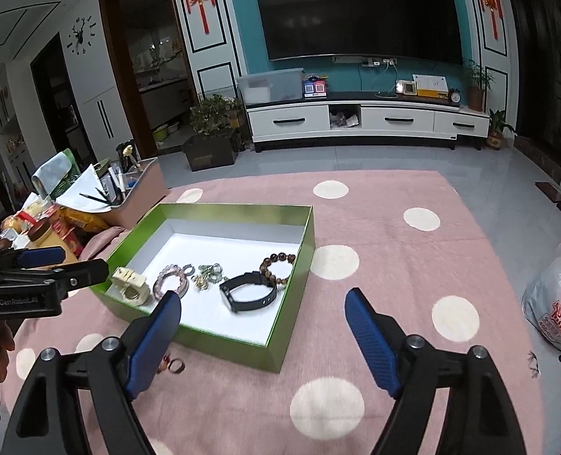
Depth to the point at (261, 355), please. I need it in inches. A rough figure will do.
8 in
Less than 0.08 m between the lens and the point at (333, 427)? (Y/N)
N
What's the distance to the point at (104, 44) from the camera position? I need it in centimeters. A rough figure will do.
154 cm
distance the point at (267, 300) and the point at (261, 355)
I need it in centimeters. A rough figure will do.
10 cm
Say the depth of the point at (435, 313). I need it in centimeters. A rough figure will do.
25 cm
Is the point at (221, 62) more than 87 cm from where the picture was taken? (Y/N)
Y
